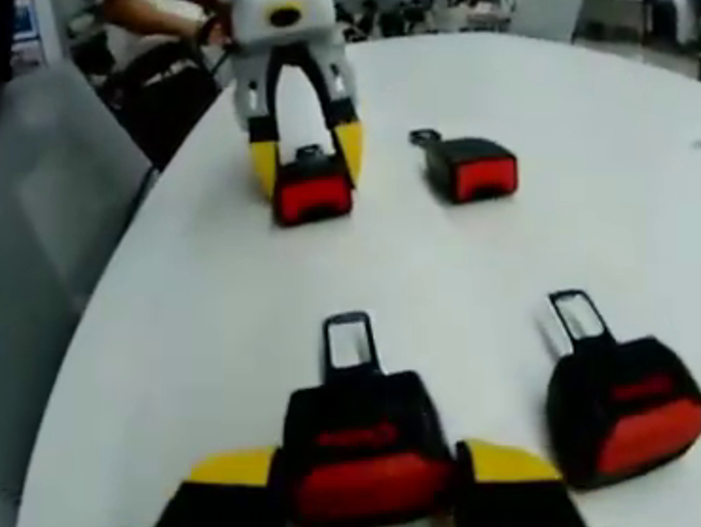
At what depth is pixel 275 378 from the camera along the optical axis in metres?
0.164

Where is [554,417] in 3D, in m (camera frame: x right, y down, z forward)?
(0.071, 0.053, 0.118)

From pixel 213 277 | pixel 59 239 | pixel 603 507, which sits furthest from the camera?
pixel 59 239

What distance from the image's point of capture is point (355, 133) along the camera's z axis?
290 mm

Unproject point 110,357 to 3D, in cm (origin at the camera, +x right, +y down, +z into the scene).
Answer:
(-13.3, 5.1, 18.8)

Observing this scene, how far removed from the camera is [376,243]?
0.770 feet

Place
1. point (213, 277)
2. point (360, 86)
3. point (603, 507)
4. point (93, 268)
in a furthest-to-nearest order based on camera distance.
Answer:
1. point (360, 86)
2. point (93, 268)
3. point (213, 277)
4. point (603, 507)

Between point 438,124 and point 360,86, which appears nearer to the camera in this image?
point 438,124

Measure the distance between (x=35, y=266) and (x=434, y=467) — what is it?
28.8cm

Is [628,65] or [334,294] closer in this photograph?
[334,294]

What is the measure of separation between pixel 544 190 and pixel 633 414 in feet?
0.678

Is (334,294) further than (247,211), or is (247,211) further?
(247,211)

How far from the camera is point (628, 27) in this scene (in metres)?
3.804

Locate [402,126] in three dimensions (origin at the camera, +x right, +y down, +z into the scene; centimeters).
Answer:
(5.7, -15.1, 41.8)

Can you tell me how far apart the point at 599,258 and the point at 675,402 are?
0.398 feet

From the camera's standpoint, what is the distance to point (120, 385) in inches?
6.70

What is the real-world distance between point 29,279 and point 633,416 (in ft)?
1.099

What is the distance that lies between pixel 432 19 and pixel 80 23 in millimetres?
4799

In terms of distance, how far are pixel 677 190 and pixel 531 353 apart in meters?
0.231

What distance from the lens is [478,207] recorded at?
25.2 cm

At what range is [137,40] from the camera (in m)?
1.040

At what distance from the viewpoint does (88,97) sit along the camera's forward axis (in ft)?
1.160

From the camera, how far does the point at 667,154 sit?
0.298 m
